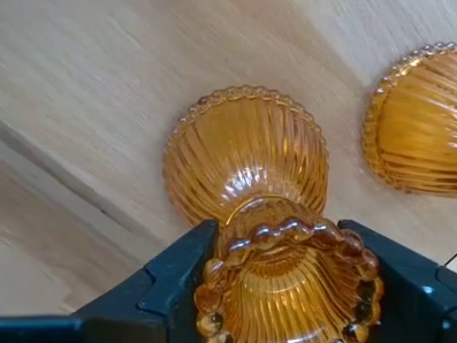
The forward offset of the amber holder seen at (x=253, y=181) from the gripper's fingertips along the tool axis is 1.6 cm.
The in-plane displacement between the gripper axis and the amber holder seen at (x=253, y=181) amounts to 0.9 cm left and 1.0 cm up.
